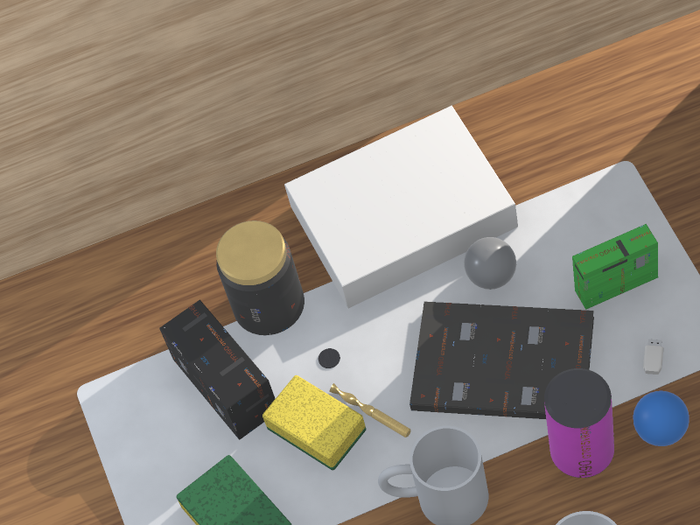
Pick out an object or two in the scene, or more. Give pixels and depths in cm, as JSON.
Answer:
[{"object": "ball", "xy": [661, 418], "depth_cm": 200.7}, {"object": "box", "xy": [401, 206], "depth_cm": 219.0}]

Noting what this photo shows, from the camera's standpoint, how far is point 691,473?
202.9 cm

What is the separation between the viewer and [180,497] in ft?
6.768

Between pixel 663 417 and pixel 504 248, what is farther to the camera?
pixel 504 248

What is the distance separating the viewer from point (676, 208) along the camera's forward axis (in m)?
2.197

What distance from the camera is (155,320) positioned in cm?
221.4

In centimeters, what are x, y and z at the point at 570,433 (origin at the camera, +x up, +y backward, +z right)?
(-16.8, -195.5, 21.7)

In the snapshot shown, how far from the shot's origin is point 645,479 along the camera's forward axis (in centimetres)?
203.3

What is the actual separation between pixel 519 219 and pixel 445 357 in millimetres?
197

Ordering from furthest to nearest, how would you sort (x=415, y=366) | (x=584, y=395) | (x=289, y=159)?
1. (x=289, y=159)
2. (x=415, y=366)
3. (x=584, y=395)

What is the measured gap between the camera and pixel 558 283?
2.166 meters

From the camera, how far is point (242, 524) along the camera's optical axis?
203.7 cm

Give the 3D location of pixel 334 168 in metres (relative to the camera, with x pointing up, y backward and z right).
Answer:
(0.105, -2.228, -0.017)

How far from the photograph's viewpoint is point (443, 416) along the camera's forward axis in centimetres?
210.1

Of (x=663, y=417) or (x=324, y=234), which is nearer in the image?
(x=663, y=417)

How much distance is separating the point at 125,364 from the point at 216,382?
156mm

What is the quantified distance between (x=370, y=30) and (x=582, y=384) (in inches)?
24.57

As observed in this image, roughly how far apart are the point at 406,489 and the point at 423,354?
0.538 feet
